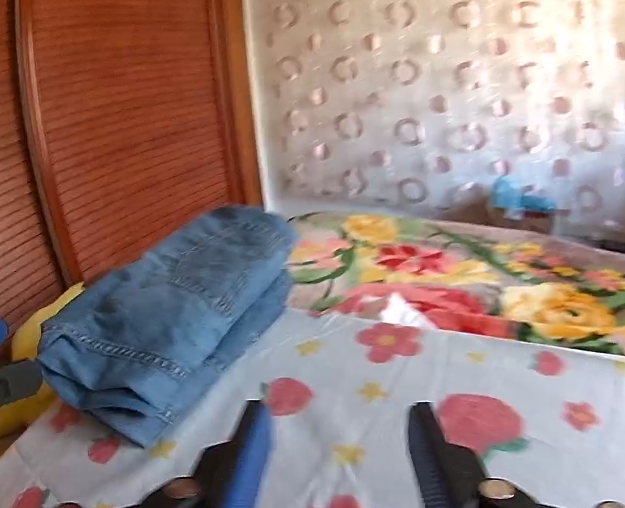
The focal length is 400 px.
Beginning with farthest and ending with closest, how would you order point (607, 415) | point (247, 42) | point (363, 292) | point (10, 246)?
1. point (247, 42)
2. point (363, 292)
3. point (10, 246)
4. point (607, 415)

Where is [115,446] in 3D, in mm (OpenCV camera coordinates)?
(-167, 152, 279)

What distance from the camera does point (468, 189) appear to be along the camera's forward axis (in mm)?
1846

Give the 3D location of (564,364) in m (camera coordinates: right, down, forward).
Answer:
(0.227, 0.093, 0.303)

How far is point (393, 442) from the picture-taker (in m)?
0.261

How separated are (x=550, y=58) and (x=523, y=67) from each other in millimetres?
143

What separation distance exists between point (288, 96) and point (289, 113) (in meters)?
0.095

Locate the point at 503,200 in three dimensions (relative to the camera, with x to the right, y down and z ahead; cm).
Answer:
(86.7, -26.9, 170.8)

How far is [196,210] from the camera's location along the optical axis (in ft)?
3.889

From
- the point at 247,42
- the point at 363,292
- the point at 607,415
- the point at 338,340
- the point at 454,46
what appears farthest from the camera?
the point at 247,42

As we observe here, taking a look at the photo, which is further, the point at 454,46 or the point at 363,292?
the point at 454,46

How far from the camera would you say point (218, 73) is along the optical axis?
1.185 m

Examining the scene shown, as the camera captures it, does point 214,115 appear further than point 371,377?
Yes

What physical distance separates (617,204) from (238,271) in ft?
6.157

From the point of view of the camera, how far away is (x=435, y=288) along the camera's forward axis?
3.161ft

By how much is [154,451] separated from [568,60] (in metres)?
1.978

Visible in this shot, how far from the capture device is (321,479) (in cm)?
23.4

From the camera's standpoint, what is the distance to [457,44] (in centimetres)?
160.2

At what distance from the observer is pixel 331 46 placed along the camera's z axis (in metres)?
1.852

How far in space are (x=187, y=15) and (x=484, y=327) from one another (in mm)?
1168

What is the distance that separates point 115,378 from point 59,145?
717mm

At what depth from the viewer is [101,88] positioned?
829 mm

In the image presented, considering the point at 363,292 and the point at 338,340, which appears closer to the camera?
the point at 338,340
